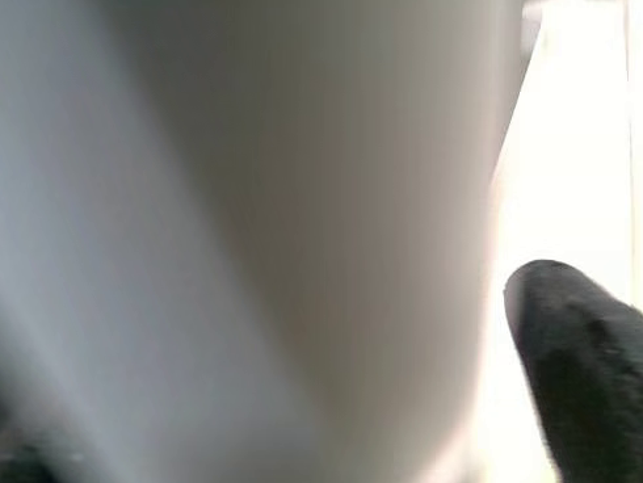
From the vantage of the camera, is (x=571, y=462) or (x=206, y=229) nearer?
(x=206, y=229)

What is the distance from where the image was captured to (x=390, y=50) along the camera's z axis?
0.267 ft

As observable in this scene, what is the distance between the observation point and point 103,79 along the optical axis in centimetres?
4.6

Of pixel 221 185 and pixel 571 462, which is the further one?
pixel 571 462

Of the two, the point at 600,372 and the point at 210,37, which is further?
the point at 600,372

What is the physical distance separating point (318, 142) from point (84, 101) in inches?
0.89

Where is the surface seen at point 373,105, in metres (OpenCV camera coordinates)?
(0.006, -0.017, 0.066)

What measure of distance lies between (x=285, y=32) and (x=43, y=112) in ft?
0.079

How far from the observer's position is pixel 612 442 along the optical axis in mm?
66

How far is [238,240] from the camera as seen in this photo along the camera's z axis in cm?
5.1

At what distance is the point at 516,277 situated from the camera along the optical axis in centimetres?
7.4

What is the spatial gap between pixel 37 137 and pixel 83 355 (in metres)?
0.020

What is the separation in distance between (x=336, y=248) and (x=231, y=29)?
24 millimetres

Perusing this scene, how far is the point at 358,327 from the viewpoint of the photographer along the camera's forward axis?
5.9cm

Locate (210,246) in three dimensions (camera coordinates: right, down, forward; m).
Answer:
(-0.010, 0.000, 0.049)

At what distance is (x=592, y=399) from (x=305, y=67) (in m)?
0.056

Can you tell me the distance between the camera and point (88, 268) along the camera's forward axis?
47 millimetres

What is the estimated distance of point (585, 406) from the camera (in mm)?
71

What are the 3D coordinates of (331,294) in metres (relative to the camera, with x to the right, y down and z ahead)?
(0.001, 0.006, 0.057)

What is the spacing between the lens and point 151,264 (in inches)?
1.86

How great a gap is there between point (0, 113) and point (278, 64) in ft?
0.161
